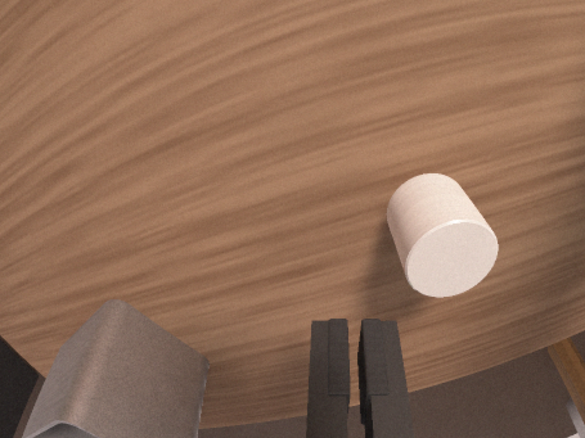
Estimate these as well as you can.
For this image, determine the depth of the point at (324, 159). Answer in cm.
13.4 cm
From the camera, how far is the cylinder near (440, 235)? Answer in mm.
109 mm
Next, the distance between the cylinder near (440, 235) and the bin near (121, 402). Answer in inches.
5.9 in
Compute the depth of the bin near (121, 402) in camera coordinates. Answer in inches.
5.5 in
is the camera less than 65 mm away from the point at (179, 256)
nope
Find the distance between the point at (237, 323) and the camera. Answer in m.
0.183 m
